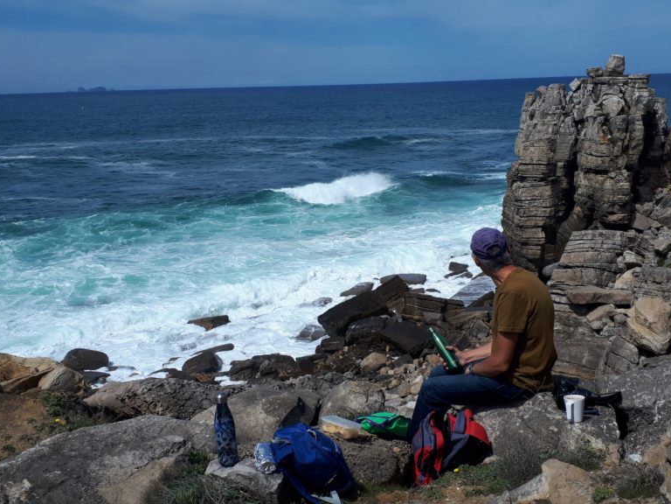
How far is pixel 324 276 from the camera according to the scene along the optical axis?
22.0 meters

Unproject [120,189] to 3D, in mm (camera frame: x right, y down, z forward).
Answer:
(-11468, -3333, 39213)

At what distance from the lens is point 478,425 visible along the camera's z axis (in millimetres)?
6130

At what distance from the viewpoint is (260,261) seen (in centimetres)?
2374

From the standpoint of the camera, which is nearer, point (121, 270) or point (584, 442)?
point (584, 442)

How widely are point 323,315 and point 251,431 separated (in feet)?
34.3

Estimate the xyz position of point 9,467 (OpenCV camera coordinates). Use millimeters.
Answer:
(-2558, 1692, 5814)

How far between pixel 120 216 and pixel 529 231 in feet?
62.5

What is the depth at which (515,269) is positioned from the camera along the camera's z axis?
5.70 meters

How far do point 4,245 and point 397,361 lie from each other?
1782cm

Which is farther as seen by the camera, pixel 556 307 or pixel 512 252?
pixel 512 252

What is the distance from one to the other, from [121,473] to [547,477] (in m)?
3.23

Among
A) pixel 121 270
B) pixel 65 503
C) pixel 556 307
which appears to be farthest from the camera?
pixel 121 270

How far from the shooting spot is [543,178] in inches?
761

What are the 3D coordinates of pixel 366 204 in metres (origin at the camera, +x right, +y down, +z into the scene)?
(1.46, -2.23, 33.78)

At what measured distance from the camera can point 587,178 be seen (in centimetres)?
1882

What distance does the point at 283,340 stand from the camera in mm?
17663

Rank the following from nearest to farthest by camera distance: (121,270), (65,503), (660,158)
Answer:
(65,503) → (660,158) → (121,270)

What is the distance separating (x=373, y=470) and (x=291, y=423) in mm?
1884

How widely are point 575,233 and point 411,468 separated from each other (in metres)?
11.7

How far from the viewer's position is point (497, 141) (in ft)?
196

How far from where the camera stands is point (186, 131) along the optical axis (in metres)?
76.0

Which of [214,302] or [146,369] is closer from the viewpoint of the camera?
[146,369]
